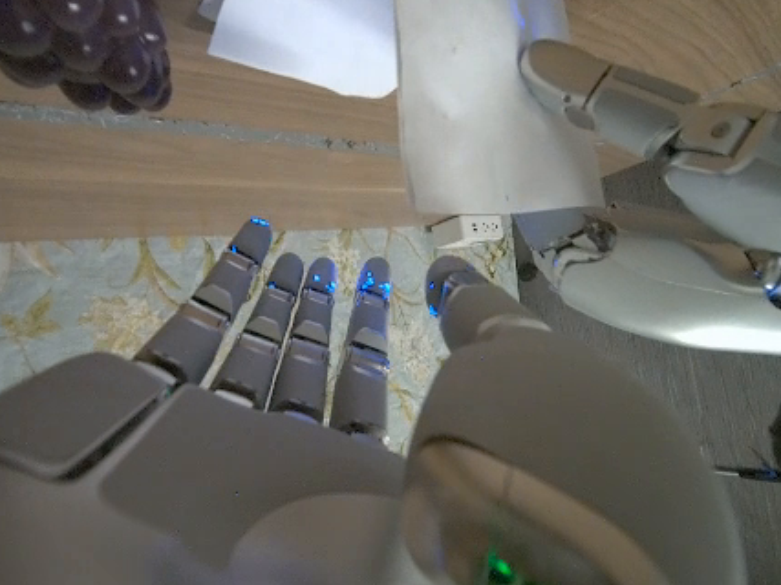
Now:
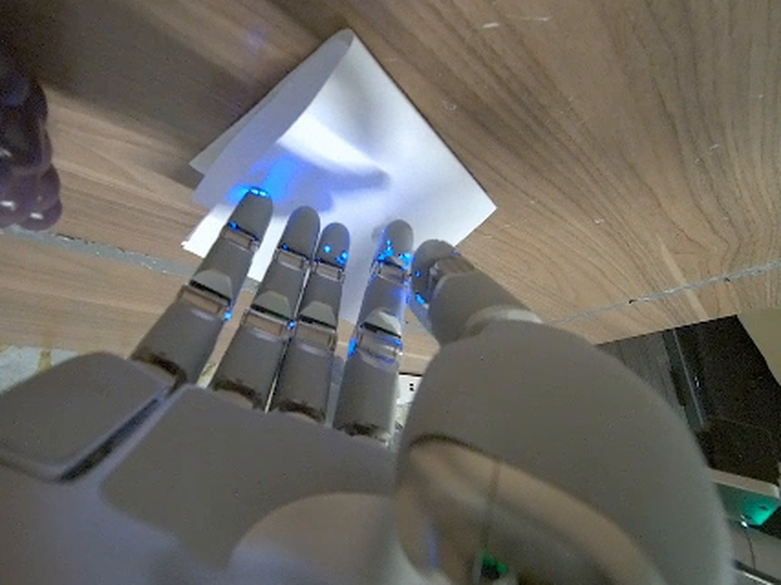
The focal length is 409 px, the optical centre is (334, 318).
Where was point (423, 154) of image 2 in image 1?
out of view
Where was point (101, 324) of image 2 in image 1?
[186, 205]
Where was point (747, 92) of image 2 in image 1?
out of view
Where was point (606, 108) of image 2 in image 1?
out of view
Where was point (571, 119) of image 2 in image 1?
out of view
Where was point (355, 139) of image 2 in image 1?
out of view
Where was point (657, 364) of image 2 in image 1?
hidden
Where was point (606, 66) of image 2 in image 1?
out of view
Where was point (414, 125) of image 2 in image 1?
out of view
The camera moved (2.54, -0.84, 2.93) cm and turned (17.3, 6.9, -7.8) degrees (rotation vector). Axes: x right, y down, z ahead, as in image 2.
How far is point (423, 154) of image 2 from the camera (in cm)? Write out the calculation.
In image 1: out of view, so can't triangulate
Depth ≈ 18.4 cm
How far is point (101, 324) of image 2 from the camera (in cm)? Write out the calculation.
In image 1: (186, 205)
Lens distortion: small, but non-square pixels can throw off triangulation
Depth ≈ 39.0 cm
